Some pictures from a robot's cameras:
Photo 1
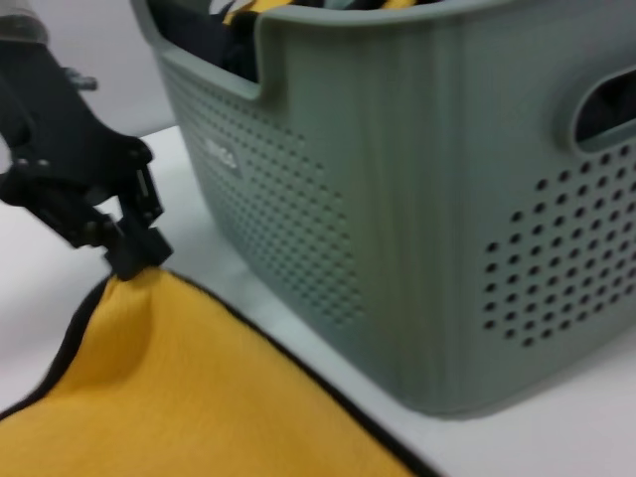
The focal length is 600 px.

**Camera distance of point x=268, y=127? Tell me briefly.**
Close to 28.7 centimeters.

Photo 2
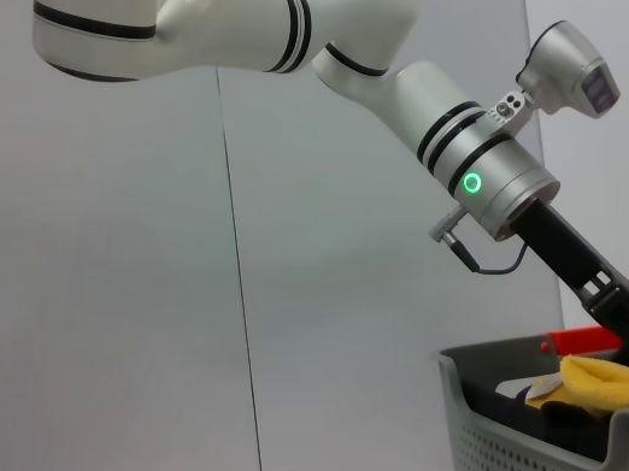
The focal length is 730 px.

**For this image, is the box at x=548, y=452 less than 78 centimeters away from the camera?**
Yes.

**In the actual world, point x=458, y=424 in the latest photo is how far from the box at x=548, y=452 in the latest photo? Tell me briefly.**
Roughly 14.5 centimeters.

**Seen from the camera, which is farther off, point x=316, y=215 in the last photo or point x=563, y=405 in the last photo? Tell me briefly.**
It would be point x=316, y=215 in the last photo.

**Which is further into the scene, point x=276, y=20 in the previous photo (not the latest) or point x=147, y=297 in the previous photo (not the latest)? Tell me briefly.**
The more distant is point x=147, y=297 in the previous photo (not the latest).

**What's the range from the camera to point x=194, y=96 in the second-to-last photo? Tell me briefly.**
I'd estimate 37.7 centimeters.

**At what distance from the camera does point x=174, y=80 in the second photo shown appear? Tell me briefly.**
It's roughly 79.6 centimeters from the lens.

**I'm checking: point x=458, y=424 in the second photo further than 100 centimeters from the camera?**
No.

